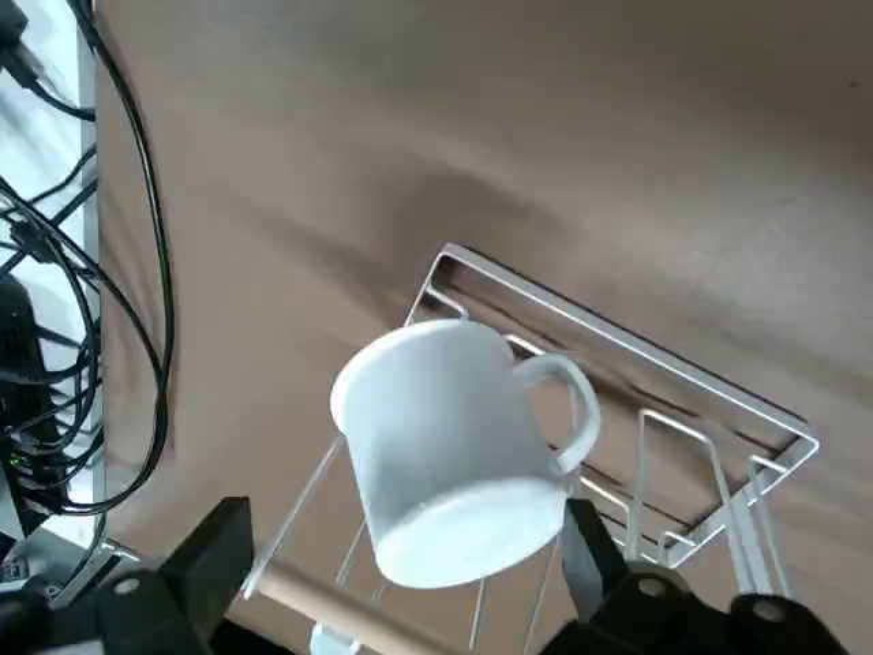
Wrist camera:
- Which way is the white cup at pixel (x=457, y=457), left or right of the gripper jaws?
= right
